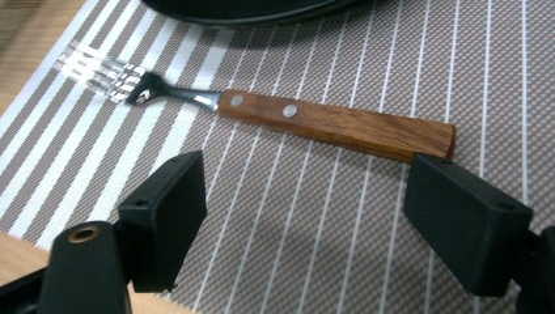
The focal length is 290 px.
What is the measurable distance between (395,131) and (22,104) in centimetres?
23.5

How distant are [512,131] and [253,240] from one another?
106 mm

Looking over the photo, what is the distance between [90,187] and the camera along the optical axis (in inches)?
5.73

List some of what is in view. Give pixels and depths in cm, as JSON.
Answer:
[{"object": "fork", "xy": [327, 122], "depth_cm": 11.2}]

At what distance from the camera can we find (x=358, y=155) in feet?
0.38

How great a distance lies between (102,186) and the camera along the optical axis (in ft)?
0.47

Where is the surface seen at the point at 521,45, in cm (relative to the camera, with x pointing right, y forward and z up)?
(10.2, 11.8, 4.6)

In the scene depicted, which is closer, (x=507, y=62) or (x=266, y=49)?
(x=507, y=62)

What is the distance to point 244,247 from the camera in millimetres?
112

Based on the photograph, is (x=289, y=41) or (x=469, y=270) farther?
(x=289, y=41)

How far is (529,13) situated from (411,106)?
67 mm

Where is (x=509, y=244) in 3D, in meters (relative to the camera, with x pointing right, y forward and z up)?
(0.050, 0.060, -0.019)

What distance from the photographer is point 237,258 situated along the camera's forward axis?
0.11 m

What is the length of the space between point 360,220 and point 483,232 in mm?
47

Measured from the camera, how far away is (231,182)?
12.6 centimetres

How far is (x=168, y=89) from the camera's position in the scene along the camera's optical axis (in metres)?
0.16

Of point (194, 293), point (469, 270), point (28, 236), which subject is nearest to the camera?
point (469, 270)

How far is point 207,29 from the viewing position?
0.17 m
